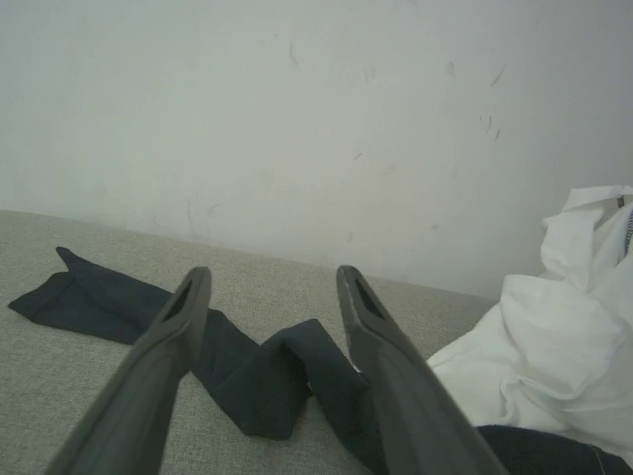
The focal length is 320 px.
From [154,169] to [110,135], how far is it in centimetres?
7.8

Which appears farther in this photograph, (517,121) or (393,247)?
(393,247)

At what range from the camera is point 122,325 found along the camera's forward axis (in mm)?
235

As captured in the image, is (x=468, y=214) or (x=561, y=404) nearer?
(x=561, y=404)

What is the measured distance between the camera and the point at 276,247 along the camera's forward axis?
54.9cm

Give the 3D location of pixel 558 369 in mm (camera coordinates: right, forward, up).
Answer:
(161, 230, -88)

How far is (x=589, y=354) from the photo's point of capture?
9.13 inches

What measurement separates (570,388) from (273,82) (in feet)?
1.412

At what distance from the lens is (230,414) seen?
19.0 cm

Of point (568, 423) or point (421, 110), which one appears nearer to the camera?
point (568, 423)

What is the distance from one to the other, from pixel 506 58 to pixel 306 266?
37.2 cm

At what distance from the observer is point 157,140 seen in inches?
18.02

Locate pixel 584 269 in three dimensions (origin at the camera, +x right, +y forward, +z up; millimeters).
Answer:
(216, 279, -26)

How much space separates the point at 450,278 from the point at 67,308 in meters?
0.552

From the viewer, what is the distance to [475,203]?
1.724ft

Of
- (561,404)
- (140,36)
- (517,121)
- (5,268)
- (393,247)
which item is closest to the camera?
(561,404)

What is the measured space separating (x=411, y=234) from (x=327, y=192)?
0.157 metres

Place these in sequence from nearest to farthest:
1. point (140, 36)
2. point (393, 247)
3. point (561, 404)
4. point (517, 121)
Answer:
point (561, 404), point (140, 36), point (517, 121), point (393, 247)

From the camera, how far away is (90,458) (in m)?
0.047

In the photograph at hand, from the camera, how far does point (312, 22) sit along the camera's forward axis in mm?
400

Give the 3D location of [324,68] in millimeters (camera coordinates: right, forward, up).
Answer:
(10, 425, 221)

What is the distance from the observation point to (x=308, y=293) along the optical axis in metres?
0.346

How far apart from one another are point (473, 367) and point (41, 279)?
1.162ft
